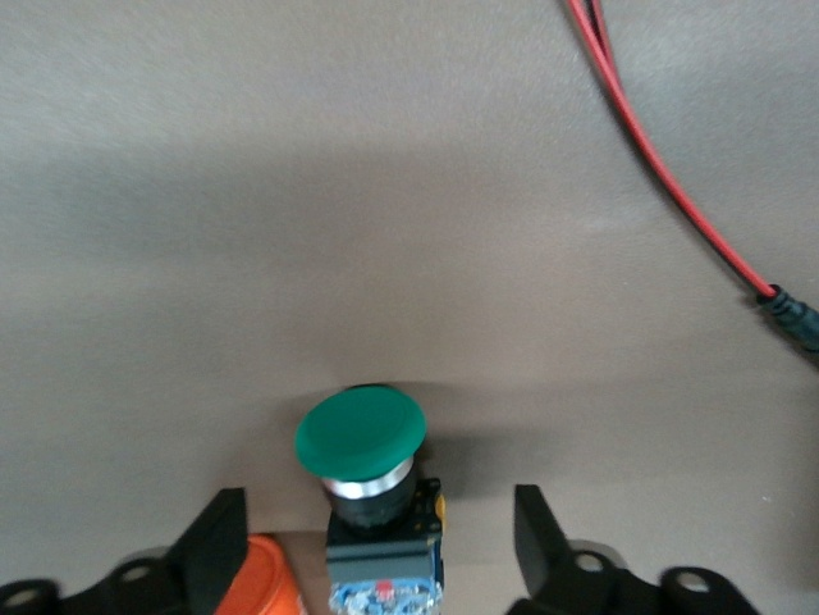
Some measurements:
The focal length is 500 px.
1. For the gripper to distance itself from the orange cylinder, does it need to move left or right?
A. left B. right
B.
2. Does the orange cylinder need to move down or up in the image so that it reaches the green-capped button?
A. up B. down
A.
